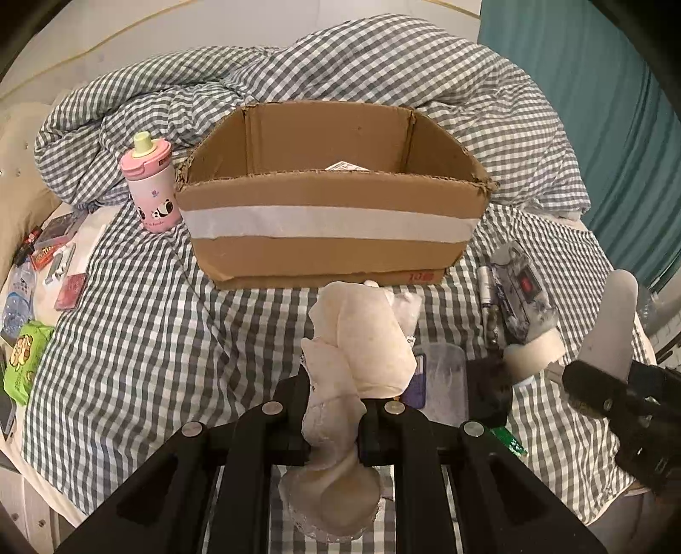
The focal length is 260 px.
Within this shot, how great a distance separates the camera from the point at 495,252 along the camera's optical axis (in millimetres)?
300

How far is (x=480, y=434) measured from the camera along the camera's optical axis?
0.061 meters

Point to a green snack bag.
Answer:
[22, 362]

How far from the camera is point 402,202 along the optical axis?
191 millimetres

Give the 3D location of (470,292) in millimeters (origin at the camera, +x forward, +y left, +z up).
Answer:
(297, -176, -3)

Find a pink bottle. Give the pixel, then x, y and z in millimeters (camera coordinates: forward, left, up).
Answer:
(150, 190), at (294, 261, 145)

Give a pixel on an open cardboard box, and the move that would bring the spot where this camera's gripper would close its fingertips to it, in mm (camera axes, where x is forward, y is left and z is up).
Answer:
(328, 221), offset (70, 1, 89)

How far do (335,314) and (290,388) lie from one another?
3.5 cm

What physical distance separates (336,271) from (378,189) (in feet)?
0.306

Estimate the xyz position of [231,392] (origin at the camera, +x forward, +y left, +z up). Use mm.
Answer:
(213, 90, -92)

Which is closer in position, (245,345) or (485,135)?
(245,345)

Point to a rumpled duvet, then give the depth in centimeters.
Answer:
[383,73], 28.5 centimeters

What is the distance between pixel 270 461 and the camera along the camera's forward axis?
64mm

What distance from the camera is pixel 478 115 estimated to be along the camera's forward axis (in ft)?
1.042

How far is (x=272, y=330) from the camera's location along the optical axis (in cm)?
25.6

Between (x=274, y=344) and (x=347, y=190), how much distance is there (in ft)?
0.512

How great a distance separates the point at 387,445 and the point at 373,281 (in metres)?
0.213

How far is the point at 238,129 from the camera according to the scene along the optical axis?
0.952 feet

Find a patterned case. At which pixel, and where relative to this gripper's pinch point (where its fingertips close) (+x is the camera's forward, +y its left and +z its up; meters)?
[521, 294], offset (0.113, -0.219, 0.031)

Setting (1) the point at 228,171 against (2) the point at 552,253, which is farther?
(2) the point at 552,253

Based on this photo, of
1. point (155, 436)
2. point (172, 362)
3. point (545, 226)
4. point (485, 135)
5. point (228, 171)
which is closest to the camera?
point (155, 436)

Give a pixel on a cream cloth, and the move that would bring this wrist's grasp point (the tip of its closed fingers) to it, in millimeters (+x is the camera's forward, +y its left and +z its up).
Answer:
[361, 341], offset (-32, -12, 15)

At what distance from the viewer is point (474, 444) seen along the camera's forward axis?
5.8cm
